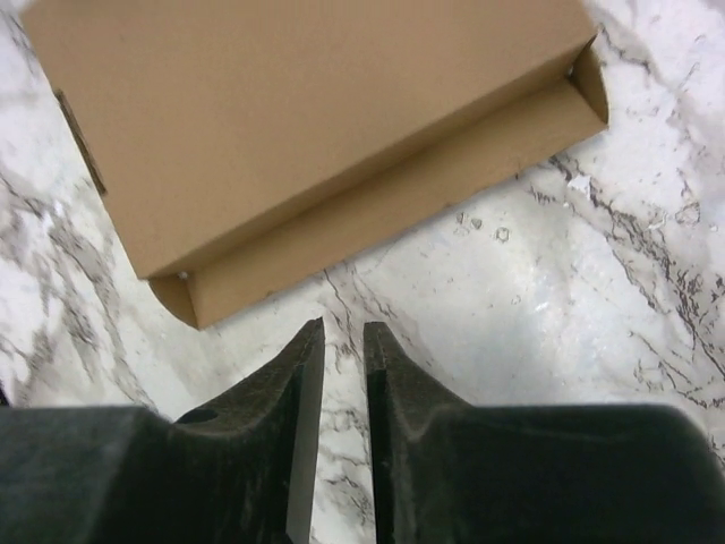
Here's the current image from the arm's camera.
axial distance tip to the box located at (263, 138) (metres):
0.071
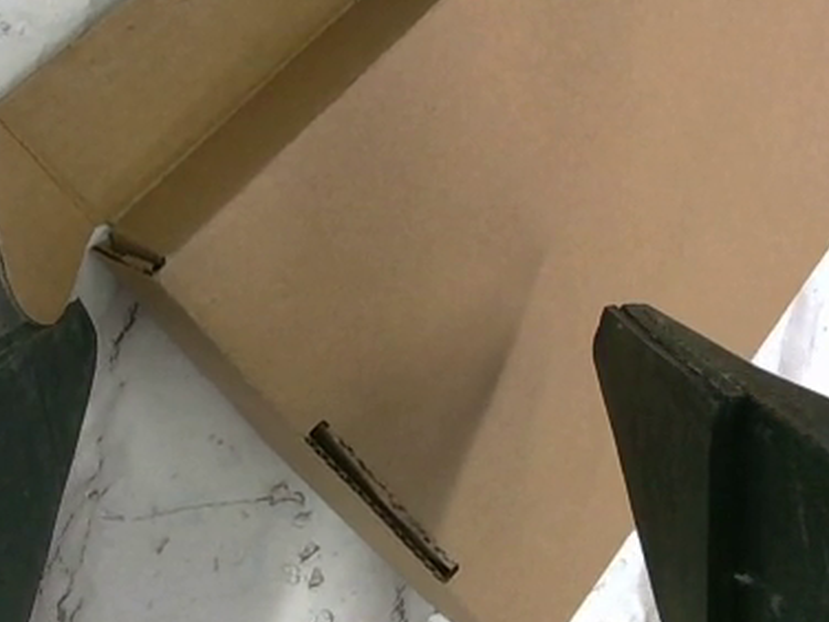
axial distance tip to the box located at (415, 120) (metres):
0.026
